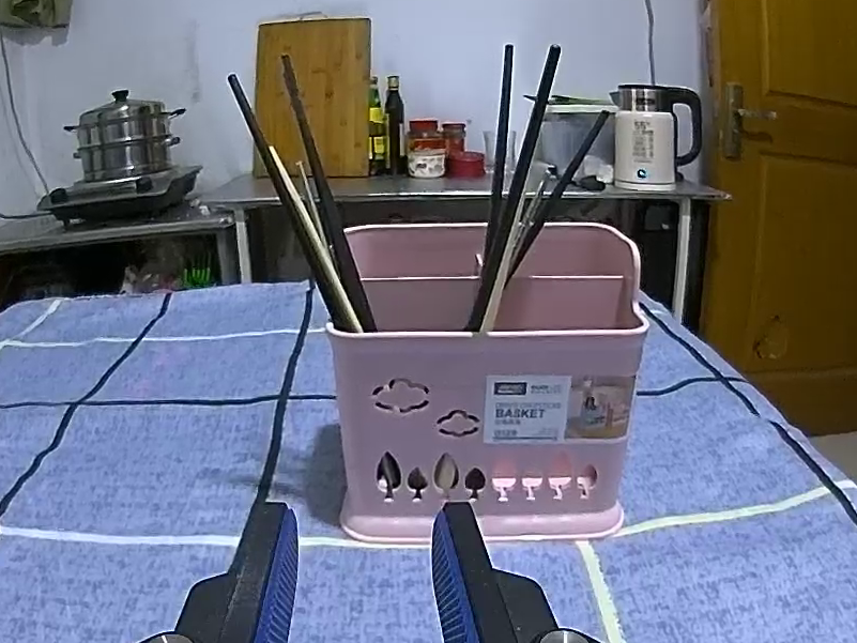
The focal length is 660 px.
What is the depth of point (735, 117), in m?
1.308
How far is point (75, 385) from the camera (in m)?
0.518
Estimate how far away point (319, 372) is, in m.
0.508
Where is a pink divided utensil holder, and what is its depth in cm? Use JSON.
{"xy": [509, 420], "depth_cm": 29.2}
